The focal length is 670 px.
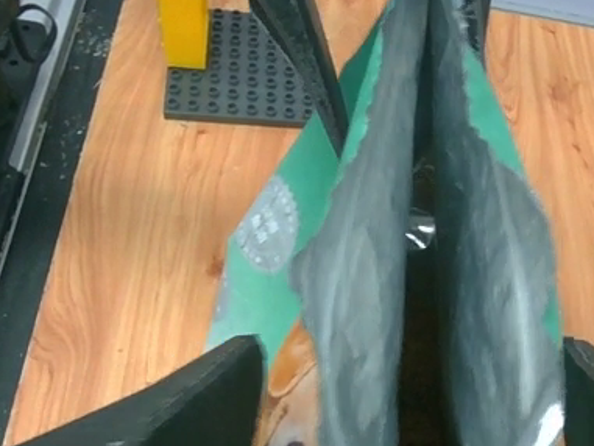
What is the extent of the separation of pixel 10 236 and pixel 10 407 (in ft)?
0.434

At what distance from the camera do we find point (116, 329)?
501mm

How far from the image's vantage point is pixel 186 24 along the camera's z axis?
58.1cm

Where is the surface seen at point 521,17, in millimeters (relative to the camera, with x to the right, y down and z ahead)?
(247, -226, 721)

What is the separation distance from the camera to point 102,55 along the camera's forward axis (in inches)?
25.25

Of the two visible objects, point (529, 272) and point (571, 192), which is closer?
point (529, 272)

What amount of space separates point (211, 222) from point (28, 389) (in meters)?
0.174

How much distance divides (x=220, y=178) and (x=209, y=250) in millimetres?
68

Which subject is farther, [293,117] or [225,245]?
[293,117]

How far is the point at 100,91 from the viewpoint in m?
0.615

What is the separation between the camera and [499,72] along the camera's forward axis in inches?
26.46

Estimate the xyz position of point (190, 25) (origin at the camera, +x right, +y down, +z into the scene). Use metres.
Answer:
(-0.081, -0.159, 0.584)

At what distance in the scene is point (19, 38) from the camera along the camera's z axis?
2.030 feet

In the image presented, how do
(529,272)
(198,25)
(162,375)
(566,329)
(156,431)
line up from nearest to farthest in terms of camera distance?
(156,431), (529,272), (162,375), (566,329), (198,25)

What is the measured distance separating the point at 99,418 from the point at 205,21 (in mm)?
536

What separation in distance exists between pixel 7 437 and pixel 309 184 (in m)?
0.309

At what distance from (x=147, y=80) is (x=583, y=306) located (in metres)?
0.424

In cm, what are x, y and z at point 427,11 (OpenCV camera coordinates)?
(3.2, -5.1, 16.2)

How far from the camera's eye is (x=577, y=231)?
574 mm

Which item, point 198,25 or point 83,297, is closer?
point 83,297

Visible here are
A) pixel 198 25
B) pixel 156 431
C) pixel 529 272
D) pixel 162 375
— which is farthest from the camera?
pixel 198 25

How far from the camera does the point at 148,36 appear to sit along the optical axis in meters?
0.653

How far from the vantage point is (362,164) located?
0.136 metres
